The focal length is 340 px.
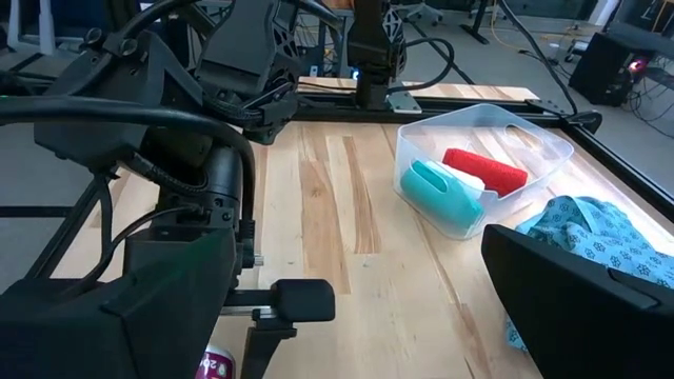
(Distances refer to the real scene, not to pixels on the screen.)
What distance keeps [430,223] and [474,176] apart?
8.7 cm

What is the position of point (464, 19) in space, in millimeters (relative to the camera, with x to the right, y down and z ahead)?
(1823, -2360, 4773)

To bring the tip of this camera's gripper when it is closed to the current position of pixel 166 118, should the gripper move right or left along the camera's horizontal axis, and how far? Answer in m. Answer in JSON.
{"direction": "left", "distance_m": 0.086}

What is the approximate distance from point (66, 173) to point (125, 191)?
5.394 feet

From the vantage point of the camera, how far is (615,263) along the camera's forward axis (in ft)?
0.867

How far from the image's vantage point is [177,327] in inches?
2.87

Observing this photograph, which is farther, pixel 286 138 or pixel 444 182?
pixel 286 138

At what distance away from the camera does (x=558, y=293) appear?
3.03 inches

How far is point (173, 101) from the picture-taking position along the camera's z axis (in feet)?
0.607

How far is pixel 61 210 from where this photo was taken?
1.459 m

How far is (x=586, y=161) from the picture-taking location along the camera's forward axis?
1.803ft

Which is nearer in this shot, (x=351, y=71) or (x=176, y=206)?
(x=176, y=206)

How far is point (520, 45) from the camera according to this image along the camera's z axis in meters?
4.170

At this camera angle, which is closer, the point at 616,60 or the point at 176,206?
the point at 176,206

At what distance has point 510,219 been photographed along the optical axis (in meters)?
0.427

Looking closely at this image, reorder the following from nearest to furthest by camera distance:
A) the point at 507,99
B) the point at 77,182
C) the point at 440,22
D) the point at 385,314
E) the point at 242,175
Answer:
the point at 242,175 → the point at 385,314 → the point at 507,99 → the point at 77,182 → the point at 440,22

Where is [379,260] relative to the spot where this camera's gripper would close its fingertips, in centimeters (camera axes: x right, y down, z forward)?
(3.6, 5.8, 24.9)

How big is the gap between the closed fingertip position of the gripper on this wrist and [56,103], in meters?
0.124

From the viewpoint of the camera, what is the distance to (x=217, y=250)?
0.090 m

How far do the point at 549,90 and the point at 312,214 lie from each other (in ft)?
11.531

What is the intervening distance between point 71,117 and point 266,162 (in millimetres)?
346

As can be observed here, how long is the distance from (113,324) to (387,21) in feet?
1.611

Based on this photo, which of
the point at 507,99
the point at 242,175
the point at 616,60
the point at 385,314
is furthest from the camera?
the point at 616,60

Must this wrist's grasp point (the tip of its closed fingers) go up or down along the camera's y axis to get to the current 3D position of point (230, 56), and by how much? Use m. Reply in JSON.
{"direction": "up", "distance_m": 0.112}

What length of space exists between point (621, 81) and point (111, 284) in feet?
12.983

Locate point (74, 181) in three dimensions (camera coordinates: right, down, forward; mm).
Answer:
(-1244, -26, 1610)

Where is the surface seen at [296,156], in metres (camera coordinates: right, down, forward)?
(-0.056, -0.044, 0.491)
